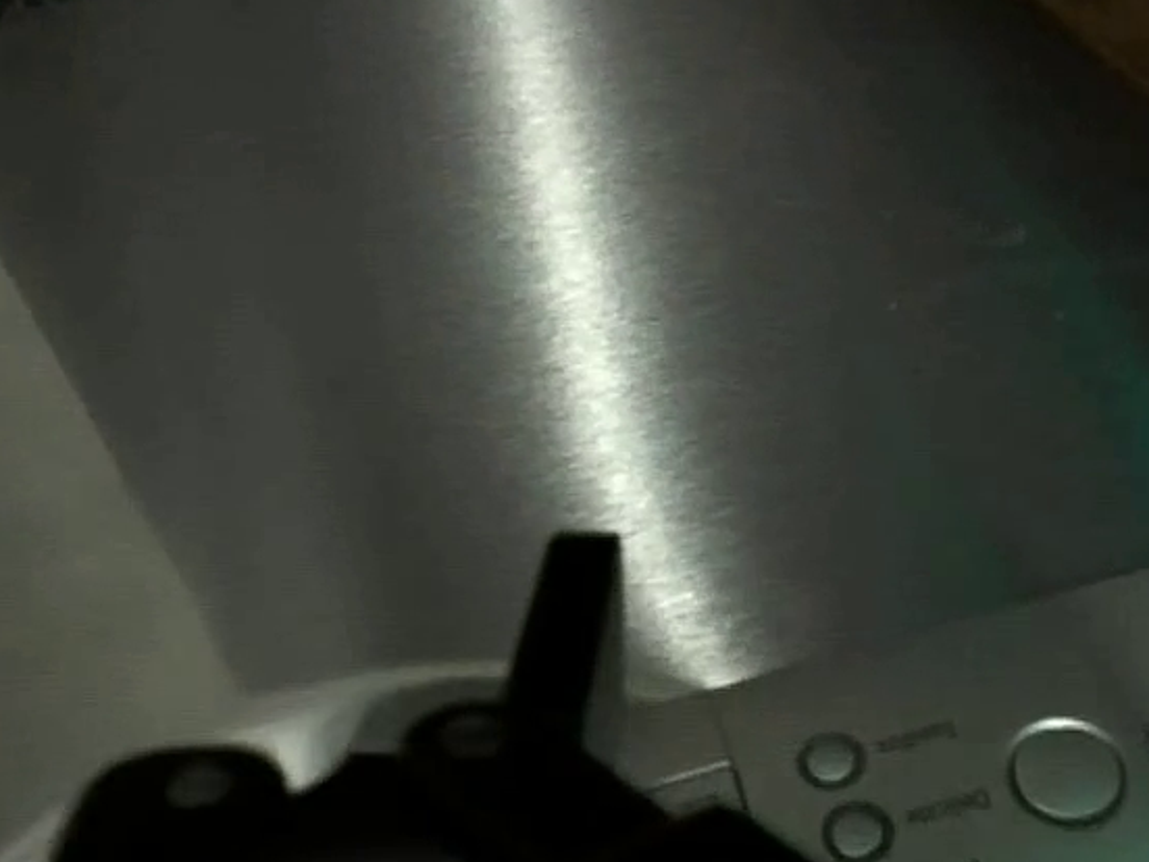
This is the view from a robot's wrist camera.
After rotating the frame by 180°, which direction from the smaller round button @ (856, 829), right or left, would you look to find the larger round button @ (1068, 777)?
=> Left.
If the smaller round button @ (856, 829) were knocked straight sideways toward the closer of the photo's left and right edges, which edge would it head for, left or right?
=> Right.
